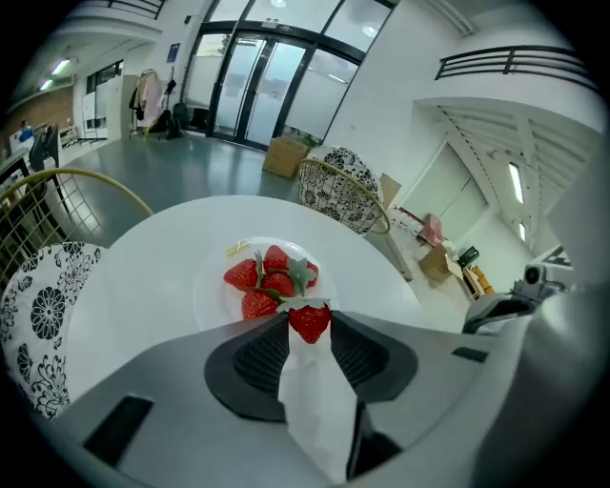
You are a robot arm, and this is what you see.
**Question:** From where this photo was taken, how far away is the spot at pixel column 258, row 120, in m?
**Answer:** 2.384

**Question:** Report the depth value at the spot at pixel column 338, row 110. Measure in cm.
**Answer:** 209.9

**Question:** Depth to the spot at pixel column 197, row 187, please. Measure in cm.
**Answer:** 142.7

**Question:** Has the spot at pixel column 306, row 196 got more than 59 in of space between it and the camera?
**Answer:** No.

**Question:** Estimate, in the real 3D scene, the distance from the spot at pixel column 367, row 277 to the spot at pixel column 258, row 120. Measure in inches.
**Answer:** 140.5

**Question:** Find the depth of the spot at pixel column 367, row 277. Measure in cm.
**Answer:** 23.0

